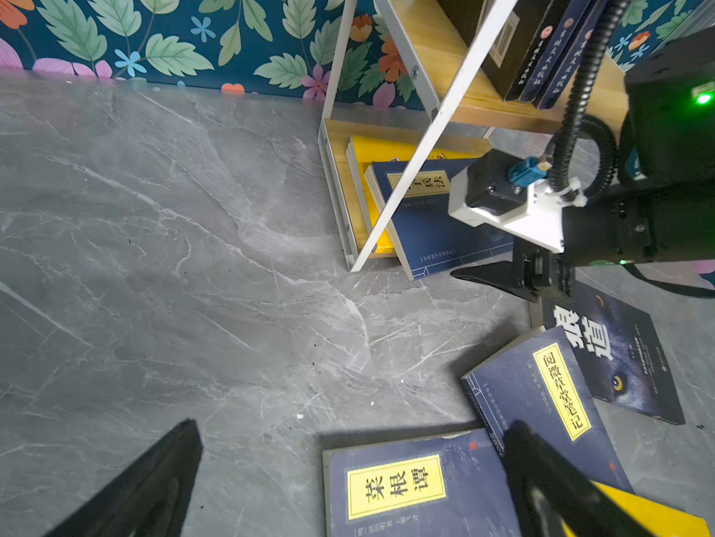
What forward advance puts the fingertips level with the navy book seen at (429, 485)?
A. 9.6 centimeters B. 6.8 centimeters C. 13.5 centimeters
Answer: A.
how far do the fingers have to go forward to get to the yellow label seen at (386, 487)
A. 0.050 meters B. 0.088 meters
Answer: B.
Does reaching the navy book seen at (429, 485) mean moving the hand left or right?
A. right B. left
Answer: A.
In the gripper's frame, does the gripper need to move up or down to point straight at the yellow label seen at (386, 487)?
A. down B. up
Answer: A.
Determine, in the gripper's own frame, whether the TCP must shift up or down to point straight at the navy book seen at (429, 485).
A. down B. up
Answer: A.
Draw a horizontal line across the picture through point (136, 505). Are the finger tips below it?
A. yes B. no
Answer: B.
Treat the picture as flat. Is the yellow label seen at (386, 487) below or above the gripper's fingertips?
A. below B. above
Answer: A.
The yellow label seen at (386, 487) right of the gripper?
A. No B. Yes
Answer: B.
